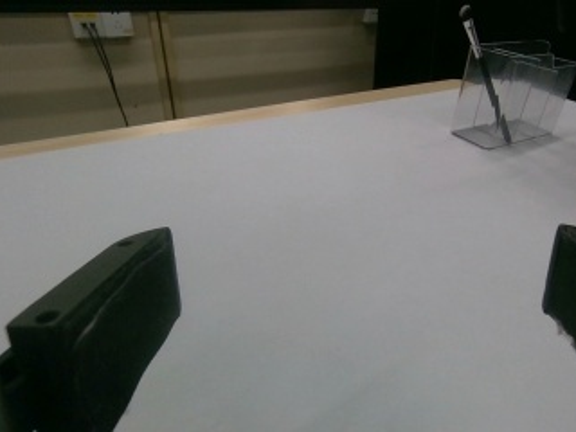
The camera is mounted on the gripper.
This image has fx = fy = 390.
1. What distance is the spot at pixel (476, 384) from the camera at?
18.4 centimetres
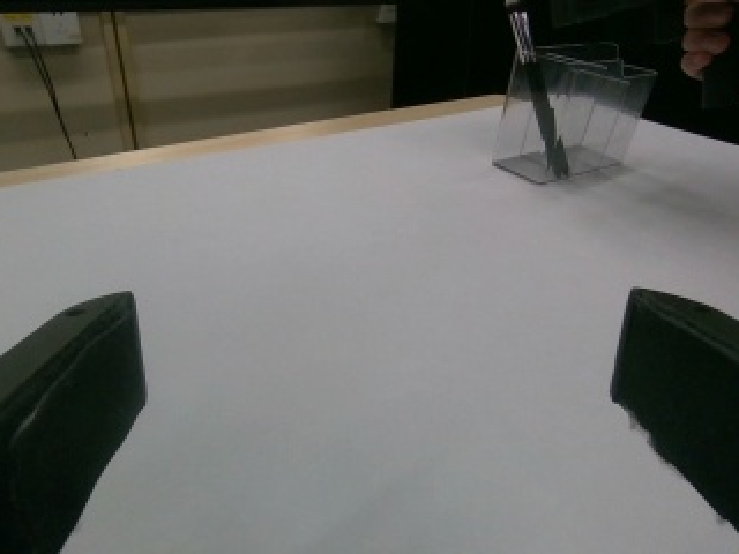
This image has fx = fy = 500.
2. What distance is the spot at pixel (451, 234) from the camera at?
36.1 centimetres
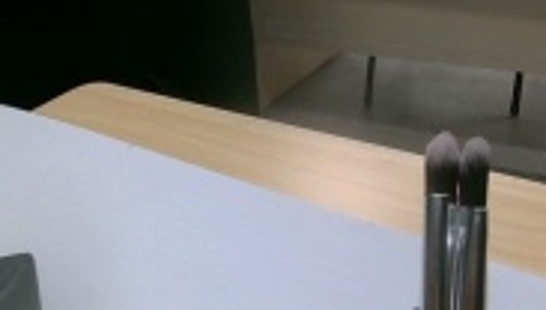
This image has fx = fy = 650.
3. What distance is the spot at pixel (365, 40) from the camera at?
159.4 centimetres
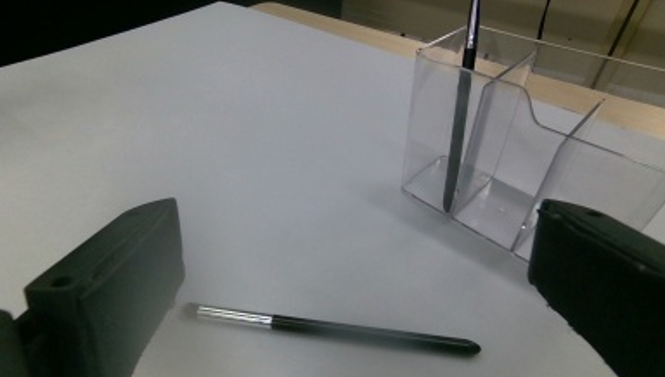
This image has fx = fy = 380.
4. What distance is the spot at pixel (489, 310) from the camera at?
20.0 centimetres
